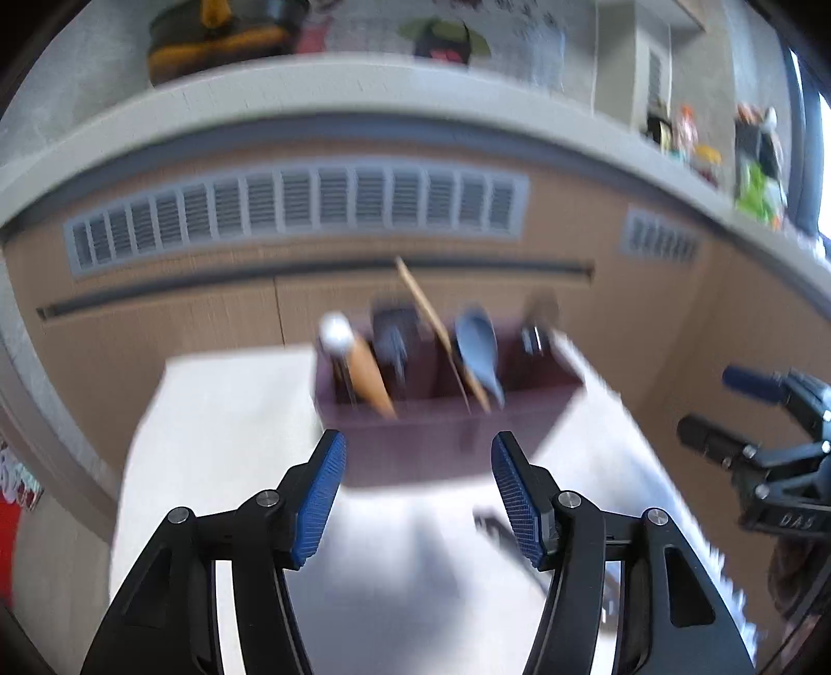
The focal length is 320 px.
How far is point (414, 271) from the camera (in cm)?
36.6
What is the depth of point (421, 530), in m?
0.213
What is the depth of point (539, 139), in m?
0.288
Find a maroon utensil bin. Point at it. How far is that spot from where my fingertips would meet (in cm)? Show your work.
Where the fingertips would meet: at (416, 434), depth ≈ 13.1 cm
Maroon utensil bin: at (434, 441), depth ≈ 19.2 cm
Forward = object depth − fingertip depth = 19.2 − 13.1 = 6.1 cm
Right of the fingertips ≈ 1.1 cm
Down from the fingertips ≈ 2.1 cm
Total distance = √(forward² + right² + down²) = √(6.1² + 1.1² + 2.1²) = 6.5 cm
